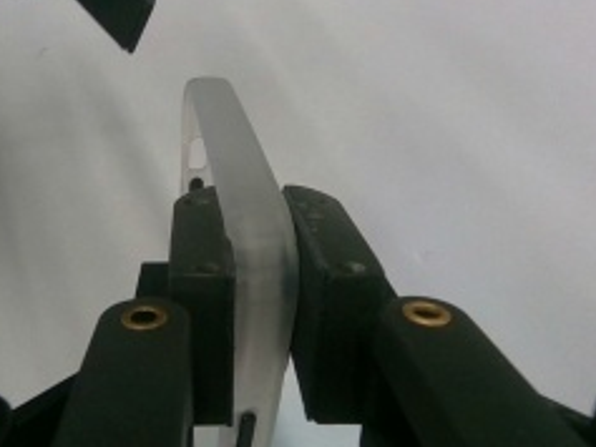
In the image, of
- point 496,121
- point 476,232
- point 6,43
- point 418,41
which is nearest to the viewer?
point 476,232

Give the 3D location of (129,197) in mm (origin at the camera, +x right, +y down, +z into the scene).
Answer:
(-89, -14, 281)

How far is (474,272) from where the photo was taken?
0.234 m

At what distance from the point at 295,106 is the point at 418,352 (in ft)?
0.768

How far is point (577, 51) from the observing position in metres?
0.279

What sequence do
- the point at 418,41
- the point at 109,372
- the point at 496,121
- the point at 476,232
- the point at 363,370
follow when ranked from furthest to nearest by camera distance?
1. the point at 418,41
2. the point at 496,121
3. the point at 476,232
4. the point at 363,370
5. the point at 109,372

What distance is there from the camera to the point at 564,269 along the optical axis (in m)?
0.230

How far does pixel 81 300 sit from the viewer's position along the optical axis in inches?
10.10

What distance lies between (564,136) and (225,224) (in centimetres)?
21.1

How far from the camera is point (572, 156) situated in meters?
0.253

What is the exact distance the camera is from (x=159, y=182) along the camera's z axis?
283 mm

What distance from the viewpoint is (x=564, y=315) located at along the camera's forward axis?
0.725 feet

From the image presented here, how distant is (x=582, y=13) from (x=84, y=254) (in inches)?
10.68

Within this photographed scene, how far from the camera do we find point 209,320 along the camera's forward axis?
78mm

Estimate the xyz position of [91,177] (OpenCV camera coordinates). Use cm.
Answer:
(-11.5, -2.6, 29.2)

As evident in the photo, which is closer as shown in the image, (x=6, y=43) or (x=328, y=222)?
(x=328, y=222)

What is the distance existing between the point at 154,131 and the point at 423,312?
9.80 inches

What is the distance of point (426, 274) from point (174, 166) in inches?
5.41

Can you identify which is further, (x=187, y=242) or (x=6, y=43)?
(x=6, y=43)

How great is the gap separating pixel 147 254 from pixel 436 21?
19.2 centimetres

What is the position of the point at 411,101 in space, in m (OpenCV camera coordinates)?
(0.053, -0.059, 0.280)

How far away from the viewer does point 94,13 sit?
6.94 inches

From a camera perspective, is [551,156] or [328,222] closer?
[328,222]
